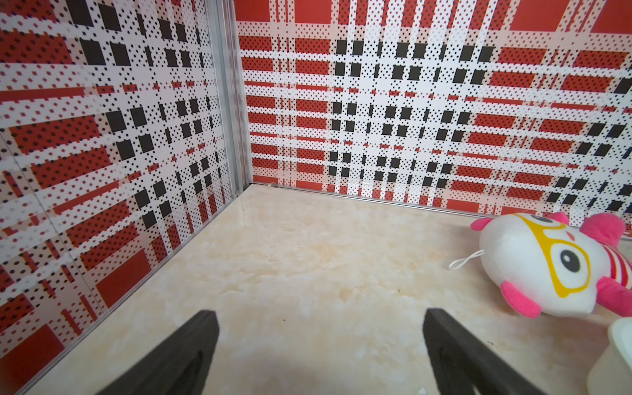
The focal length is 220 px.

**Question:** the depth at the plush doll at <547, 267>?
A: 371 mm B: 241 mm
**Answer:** B

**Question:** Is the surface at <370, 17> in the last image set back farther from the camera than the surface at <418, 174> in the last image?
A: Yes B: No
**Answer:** B

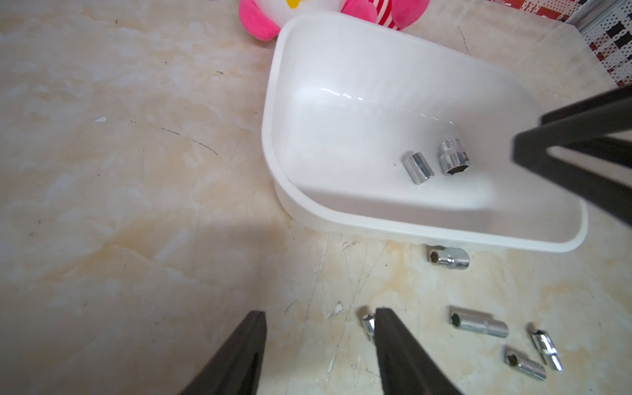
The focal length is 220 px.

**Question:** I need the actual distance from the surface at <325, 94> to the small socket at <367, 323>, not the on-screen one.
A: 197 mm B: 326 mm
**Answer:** A

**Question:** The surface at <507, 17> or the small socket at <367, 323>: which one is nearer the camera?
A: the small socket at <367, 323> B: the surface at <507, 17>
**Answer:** A

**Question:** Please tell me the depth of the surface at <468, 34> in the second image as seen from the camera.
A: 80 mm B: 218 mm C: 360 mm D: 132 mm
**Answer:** C

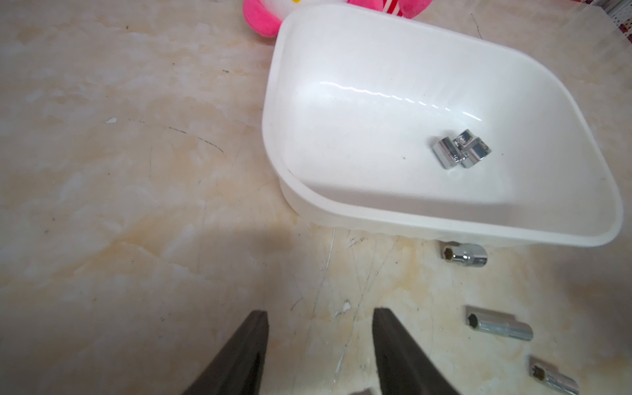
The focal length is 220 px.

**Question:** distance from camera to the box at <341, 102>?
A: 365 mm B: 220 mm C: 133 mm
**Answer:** B

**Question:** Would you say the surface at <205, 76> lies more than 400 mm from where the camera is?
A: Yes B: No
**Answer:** B

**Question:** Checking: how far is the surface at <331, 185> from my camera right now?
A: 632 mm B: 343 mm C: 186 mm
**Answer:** C

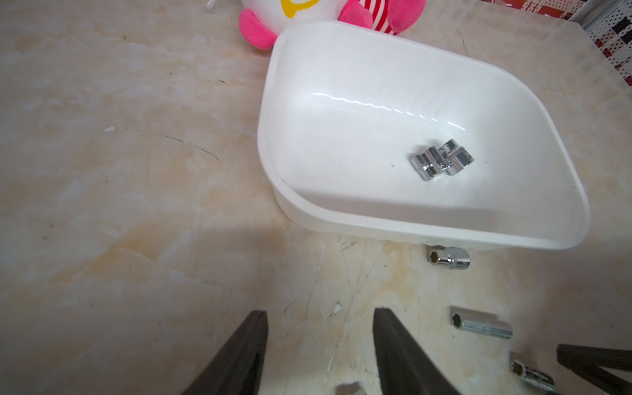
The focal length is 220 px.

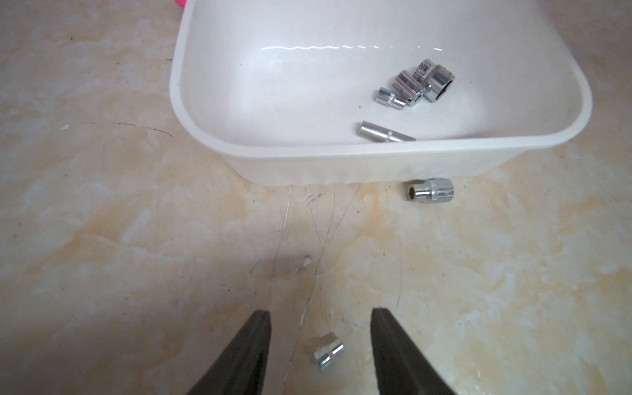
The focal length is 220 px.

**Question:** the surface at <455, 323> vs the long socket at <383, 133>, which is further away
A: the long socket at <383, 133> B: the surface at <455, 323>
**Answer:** A

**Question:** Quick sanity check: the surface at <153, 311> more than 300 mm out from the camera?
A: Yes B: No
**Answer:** B

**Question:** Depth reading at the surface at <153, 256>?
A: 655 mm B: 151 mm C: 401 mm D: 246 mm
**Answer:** B

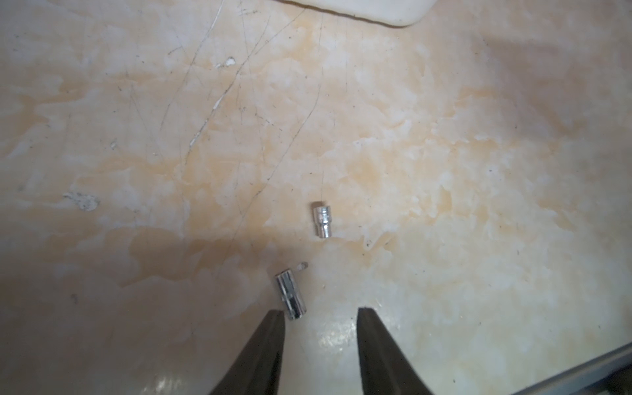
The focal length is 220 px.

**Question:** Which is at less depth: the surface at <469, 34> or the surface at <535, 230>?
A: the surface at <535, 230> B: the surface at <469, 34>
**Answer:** A

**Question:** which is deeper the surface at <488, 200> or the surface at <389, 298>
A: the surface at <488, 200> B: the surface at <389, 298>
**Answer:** A

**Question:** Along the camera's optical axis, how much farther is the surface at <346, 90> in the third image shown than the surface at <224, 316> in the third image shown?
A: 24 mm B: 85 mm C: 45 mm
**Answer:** B

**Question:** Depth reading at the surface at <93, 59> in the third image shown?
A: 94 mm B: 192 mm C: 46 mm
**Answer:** B

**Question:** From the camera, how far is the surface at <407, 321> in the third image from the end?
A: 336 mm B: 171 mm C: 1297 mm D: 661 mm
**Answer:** B

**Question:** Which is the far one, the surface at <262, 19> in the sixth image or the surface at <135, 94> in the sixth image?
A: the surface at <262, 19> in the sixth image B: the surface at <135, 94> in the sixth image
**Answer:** A

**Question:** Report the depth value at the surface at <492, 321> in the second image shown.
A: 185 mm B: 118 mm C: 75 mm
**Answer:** A

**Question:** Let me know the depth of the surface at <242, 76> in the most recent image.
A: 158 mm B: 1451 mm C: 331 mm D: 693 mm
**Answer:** A

